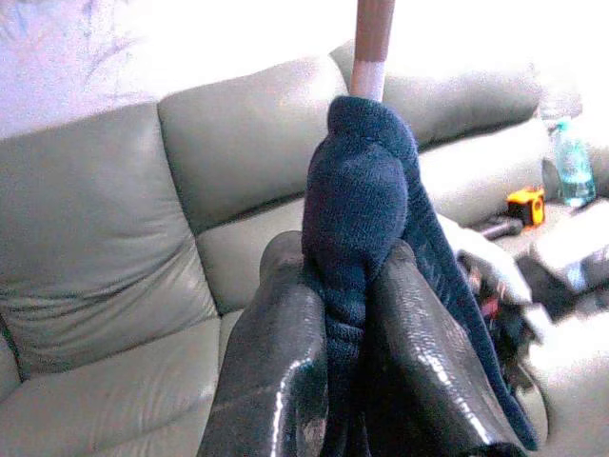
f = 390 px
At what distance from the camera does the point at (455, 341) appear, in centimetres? 6.0 centimetres
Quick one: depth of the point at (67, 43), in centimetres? 100.6 centimetres
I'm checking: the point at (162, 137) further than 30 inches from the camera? Yes
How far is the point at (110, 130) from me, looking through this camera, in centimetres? 92.0 centimetres
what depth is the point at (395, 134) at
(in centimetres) 7.6 centimetres
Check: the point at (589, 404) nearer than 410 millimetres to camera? No
